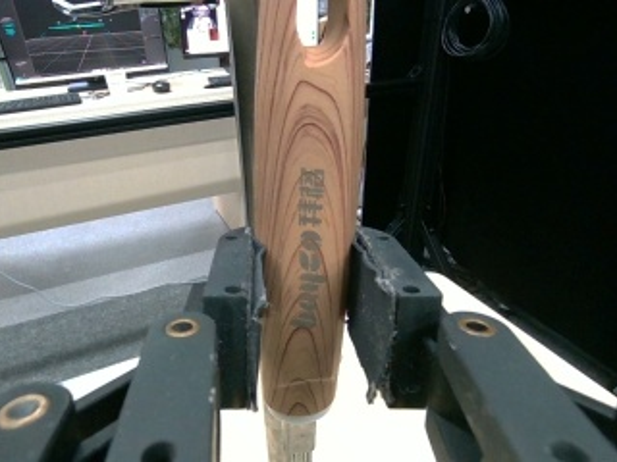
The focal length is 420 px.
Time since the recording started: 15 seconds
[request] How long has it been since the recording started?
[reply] It has been 15 seconds since the recording started.
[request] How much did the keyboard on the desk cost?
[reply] I can't tell from the photo what the keyboard cost.
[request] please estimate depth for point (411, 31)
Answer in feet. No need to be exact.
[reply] 4
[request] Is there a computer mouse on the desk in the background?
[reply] Yes, there is a dark mouse on the desk.
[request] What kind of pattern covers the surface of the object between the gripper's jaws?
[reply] It has a wood-grain pattern of curved, nested lines.
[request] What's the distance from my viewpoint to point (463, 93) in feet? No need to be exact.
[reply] 4
